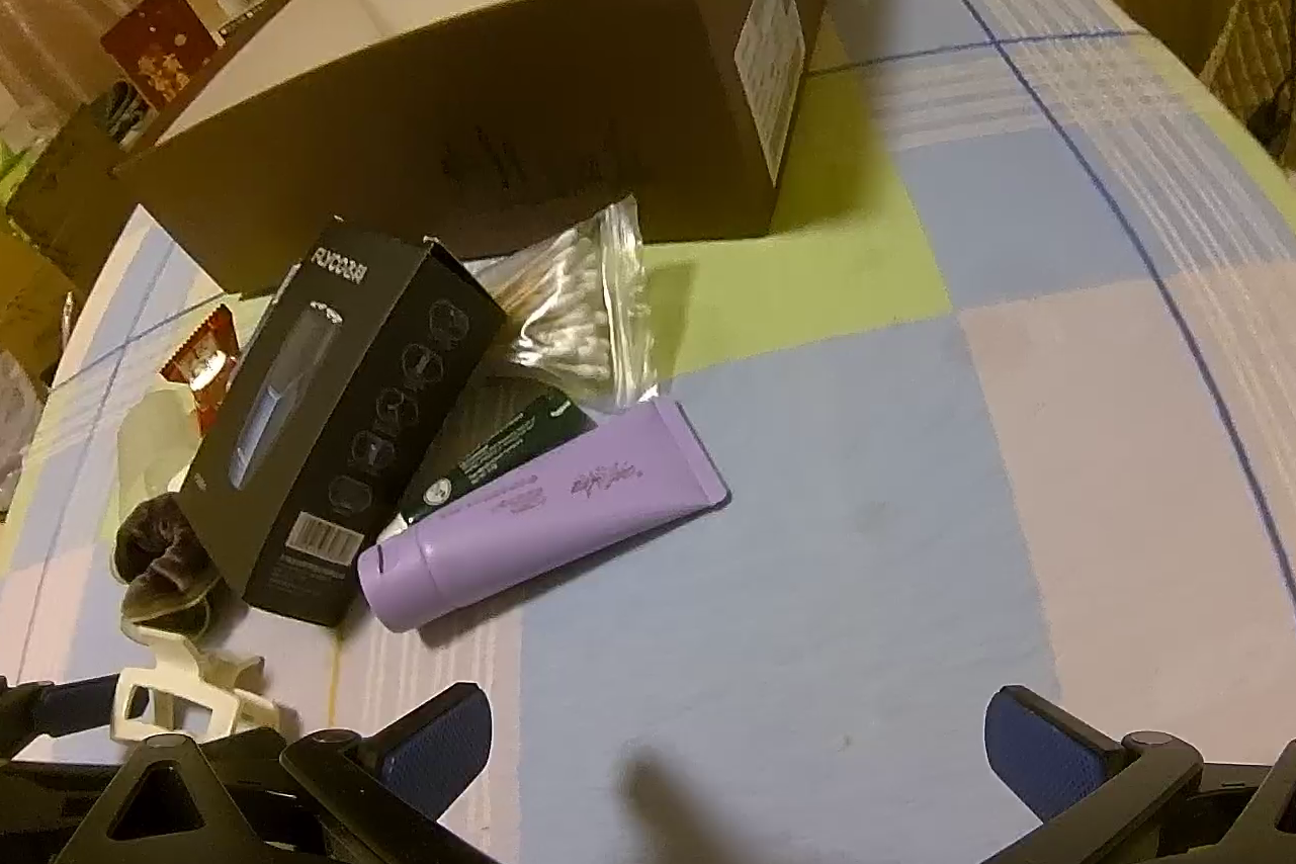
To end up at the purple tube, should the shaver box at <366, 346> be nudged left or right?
Right

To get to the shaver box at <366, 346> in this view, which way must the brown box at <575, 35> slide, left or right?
Left

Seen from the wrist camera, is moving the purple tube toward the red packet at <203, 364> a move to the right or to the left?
Left

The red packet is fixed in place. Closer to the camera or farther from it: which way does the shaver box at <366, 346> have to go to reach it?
Farther

